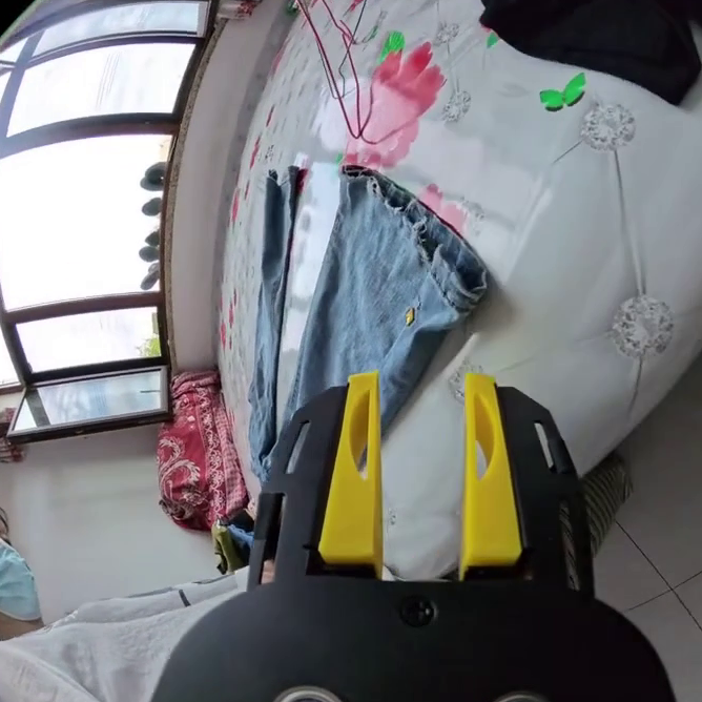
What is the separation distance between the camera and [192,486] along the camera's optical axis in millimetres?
1571

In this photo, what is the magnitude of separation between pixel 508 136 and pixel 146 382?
260.8 cm

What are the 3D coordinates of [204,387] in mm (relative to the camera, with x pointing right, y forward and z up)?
(-1064, 2019, -233)

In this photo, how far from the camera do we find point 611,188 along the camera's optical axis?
0.097 m

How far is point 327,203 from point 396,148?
157mm

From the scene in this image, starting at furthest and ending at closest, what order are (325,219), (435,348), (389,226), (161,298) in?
1. (161,298)
2. (325,219)
3. (389,226)
4. (435,348)

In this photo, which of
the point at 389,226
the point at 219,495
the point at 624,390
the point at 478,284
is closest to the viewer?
the point at 624,390

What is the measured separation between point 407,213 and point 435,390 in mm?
151

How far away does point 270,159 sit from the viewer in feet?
2.465

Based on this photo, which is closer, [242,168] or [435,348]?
[435,348]

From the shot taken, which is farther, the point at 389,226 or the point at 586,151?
the point at 389,226

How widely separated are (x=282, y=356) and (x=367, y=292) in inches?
12.99

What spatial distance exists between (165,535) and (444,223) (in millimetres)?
2366

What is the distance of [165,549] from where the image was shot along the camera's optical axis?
152.9cm

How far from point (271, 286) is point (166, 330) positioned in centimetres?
195.7

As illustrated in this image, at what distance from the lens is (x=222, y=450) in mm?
1737

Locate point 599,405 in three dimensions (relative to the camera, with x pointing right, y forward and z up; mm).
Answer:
(125, 113, -25)

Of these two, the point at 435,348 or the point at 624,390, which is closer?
the point at 624,390

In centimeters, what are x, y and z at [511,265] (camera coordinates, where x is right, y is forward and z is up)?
(9.3, 15.5, 5.4)

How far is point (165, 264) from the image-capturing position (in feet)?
5.319

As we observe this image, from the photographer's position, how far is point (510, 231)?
0.155 m

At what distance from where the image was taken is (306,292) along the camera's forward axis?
46.0 centimetres

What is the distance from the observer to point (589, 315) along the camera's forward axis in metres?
0.114
